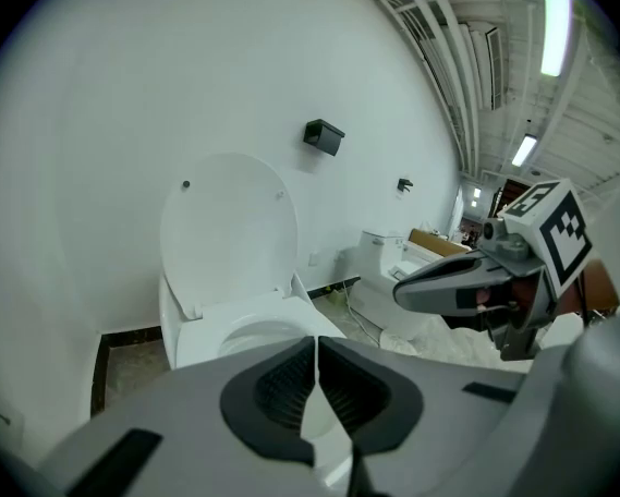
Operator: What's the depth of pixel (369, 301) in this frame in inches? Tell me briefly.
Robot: Estimated at 44.4 inches.
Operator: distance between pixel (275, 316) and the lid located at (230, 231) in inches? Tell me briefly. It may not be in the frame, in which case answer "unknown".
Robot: Somewhere around 9.9 inches.
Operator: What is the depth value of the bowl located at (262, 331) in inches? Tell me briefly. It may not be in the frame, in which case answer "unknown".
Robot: 17.1 inches, roughly.
